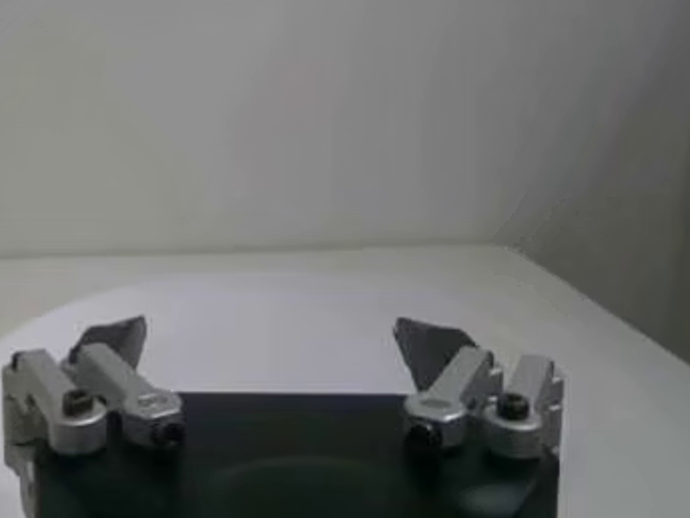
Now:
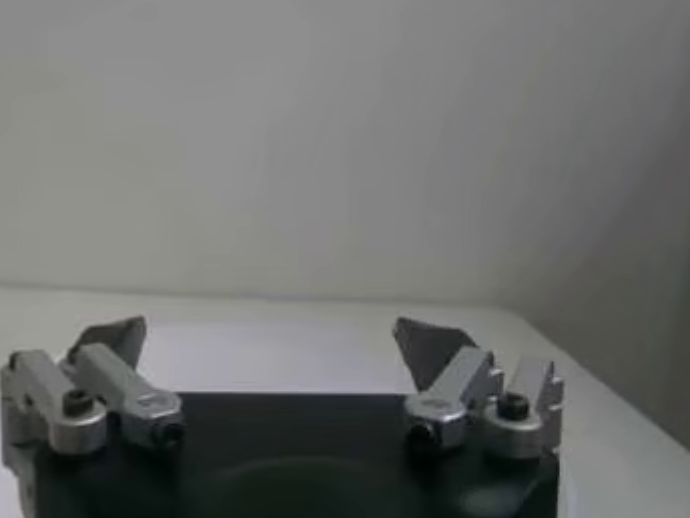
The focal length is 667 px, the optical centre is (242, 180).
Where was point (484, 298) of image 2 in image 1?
[480, 233]
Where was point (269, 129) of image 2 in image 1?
[250, 76]
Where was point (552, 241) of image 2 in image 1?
[546, 171]
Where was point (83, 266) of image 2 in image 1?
[71, 229]
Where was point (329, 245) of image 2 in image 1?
[320, 191]
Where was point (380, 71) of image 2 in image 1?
[359, 7]
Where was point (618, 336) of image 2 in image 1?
[618, 262]
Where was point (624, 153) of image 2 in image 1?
[615, 75]
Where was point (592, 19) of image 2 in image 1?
out of view
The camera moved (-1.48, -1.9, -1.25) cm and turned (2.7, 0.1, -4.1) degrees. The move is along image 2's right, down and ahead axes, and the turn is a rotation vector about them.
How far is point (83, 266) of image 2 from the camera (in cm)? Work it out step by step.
In image 1: (71, 229)
Lens distortion: small
Without the rotation = (71, 229) rotated by (-2.7, -0.1, 4.1) degrees = (65, 248)
Parallax in x = 65 - 83 = -18 px
Pixels from centre = 65 - 242 = -177 px
Depth = (focal length * move right - pixels from centre * move ahead) / parallax = (667 * (-1.48) - (-177) * (-1.25)) / (-18) = (-987.16 - 221.25) / (-18) = -1208.41 / (-18) = 67.1 cm
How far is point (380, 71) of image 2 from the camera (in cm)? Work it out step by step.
In image 1: (359, 7)
Lens distortion: small
Without the rotation = (359, 7) rotated by (-2.7, -0.1, 4.1) degrees = (367, 49)
Parallax in y = 49 - 71 = -22 px
Pixels from centre = 49 - 180 = -131 px
Depth = (focal length * move down - pixels from centre * move ahead) / parallax = (667 * (-1.9) - (-131) * (-1.25)) / (-22) = (-1267.3 - 163.75) / (-22) = -1431.05 / (-22) = 65.0 cm
